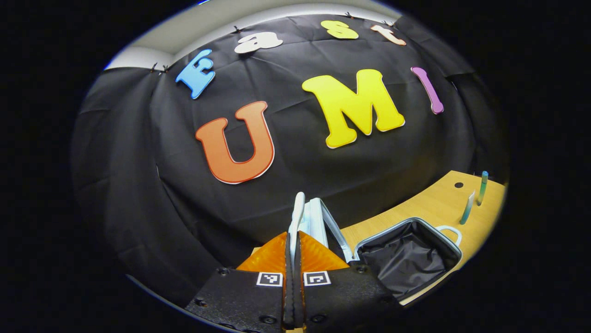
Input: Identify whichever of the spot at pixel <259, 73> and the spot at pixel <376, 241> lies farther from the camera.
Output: The spot at pixel <259, 73>
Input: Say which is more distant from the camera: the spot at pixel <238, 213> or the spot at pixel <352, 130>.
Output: The spot at pixel <238, 213>
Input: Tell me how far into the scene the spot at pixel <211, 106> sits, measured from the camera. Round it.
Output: 46 centimeters
